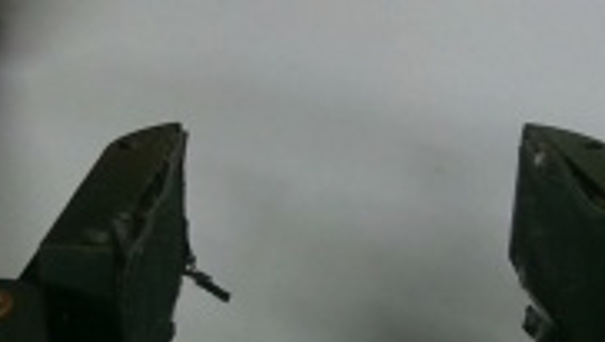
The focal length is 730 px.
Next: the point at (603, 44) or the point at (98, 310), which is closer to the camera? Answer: The point at (98, 310) is nearer the lens.
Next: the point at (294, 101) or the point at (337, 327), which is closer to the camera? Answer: The point at (337, 327) is nearer the lens.
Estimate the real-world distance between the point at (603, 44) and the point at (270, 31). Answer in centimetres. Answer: roughly 7.5 centimeters
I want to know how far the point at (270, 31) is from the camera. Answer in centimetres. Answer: Close to 17.1 centimeters.
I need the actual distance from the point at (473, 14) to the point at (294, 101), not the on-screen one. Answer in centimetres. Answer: They're about 4.6 centimeters apart.
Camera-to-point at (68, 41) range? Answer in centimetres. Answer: Roughly 17.8 centimeters.
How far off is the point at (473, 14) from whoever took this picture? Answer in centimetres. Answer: I'd say 16.6 centimeters.
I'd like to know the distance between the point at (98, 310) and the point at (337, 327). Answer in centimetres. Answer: Best guess: 7.5 centimeters.
